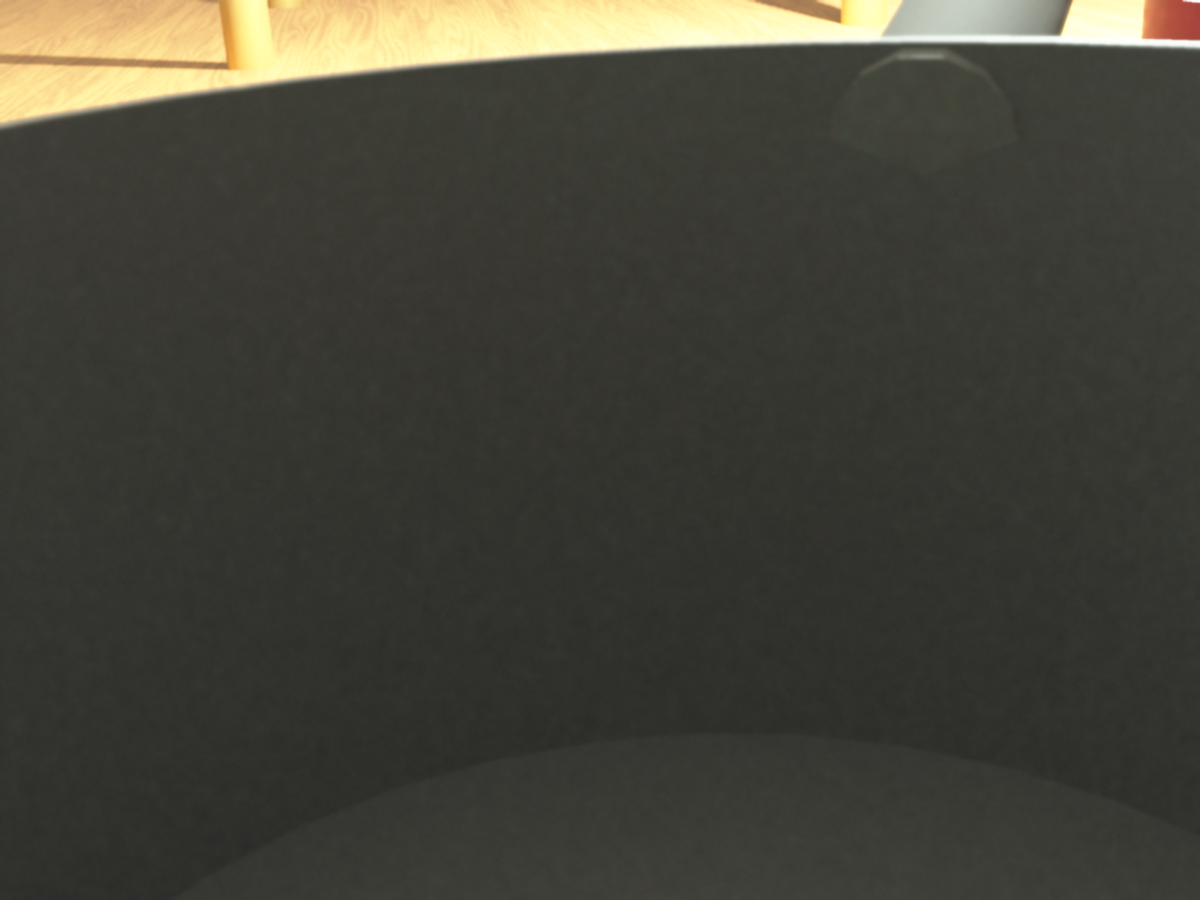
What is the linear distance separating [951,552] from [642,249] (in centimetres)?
5.4

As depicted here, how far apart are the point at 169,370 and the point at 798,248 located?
74 millimetres

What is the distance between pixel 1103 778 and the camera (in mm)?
189

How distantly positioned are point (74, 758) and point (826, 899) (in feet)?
0.28

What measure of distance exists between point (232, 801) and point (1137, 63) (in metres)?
0.13

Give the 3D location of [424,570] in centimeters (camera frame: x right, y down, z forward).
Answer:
(-2.2, 1.5, 19.2)

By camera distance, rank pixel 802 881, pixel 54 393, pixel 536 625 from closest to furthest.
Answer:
pixel 54 393
pixel 802 881
pixel 536 625

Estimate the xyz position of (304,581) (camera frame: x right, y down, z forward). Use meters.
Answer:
(-0.036, 0.016, 0.184)

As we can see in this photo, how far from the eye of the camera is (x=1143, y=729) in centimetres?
18.3

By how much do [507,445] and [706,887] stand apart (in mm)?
58

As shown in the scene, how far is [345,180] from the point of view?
0.17 metres

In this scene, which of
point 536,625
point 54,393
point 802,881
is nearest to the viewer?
point 54,393

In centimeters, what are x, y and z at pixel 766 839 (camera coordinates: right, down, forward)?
(2.0, 4.7, 18.6)

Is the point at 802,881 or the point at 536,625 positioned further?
the point at 536,625

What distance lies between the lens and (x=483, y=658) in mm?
199

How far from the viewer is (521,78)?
17.6 cm

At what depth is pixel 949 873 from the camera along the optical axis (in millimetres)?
178

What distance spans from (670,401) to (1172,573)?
0.06 metres

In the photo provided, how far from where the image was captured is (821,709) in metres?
0.20

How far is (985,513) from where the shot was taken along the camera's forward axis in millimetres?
187

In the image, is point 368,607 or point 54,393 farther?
point 368,607

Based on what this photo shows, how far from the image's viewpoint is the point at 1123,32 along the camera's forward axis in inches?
33.89
